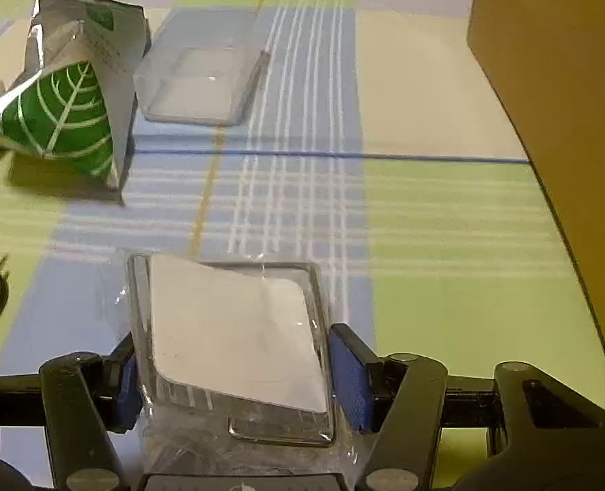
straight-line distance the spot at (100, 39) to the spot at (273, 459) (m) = 0.243
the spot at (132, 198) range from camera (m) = 0.234
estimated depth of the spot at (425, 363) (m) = 0.099
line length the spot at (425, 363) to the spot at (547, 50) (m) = 0.197
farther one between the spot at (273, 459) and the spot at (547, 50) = spot at (547, 50)
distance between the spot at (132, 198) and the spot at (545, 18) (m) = 0.224
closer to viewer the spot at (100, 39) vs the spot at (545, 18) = spot at (545, 18)
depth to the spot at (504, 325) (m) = 0.196
